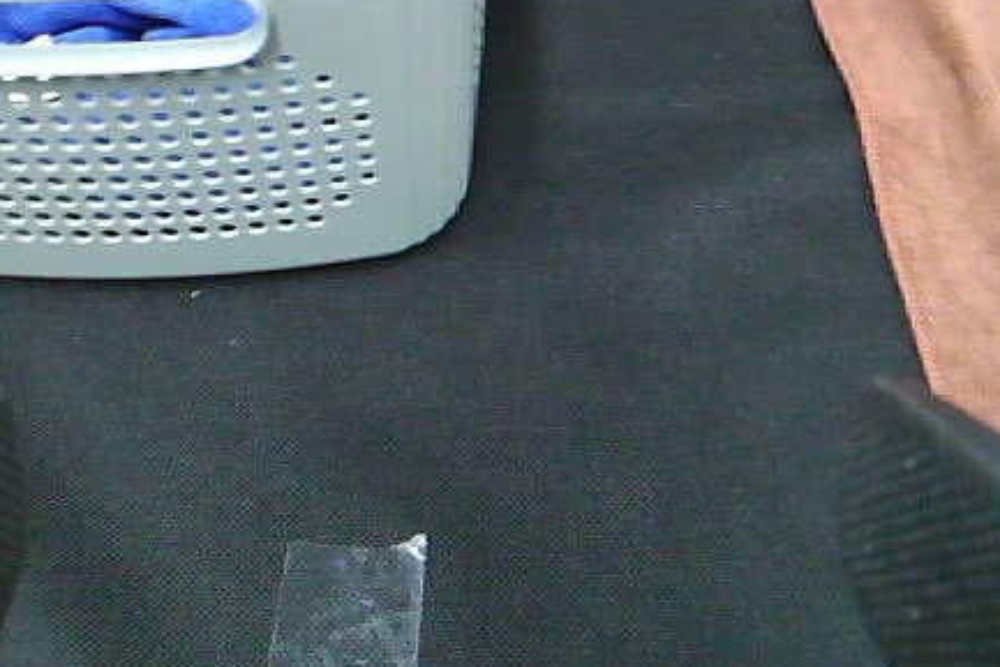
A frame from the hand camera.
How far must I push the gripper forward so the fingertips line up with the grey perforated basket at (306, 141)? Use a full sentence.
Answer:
Ignoring sideways offset, the grey perforated basket at (306, 141) is ahead of the fingertips along the approach axis by 245 millimeters.
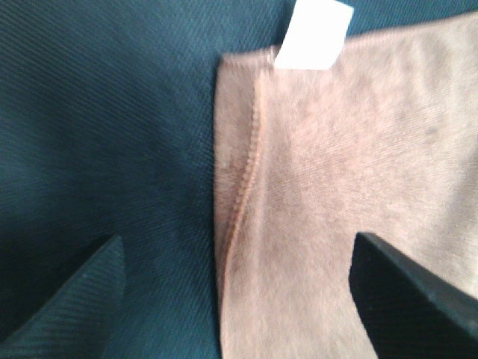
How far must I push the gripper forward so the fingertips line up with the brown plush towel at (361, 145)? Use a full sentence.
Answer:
Ignoring sideways offset, the brown plush towel at (361, 145) is ahead of the fingertips along the approach axis by 67 millimeters.
